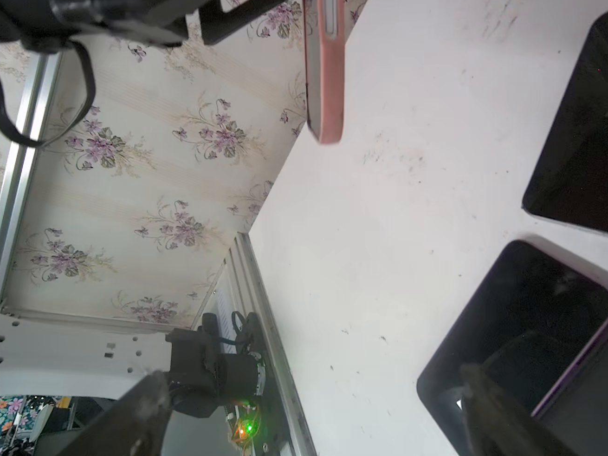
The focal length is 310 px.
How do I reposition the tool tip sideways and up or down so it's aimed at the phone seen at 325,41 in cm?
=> right 0.6, up 8.9
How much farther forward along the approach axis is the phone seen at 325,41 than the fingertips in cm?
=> 8.2
